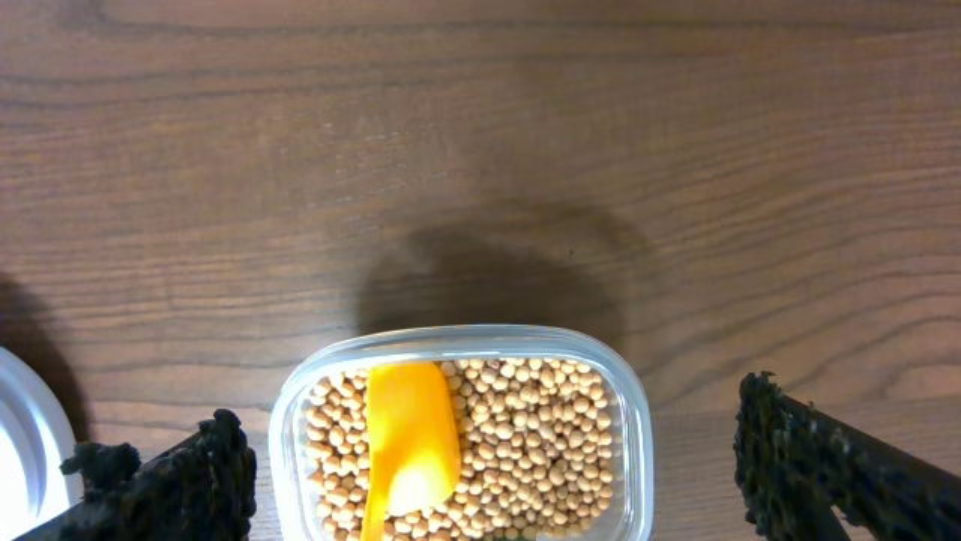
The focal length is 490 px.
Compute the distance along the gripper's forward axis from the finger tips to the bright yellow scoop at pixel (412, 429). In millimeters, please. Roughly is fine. 79 millimetres.
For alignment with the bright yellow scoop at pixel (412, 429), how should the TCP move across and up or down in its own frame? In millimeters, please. Left 26 millimetres / down 68 millimetres.
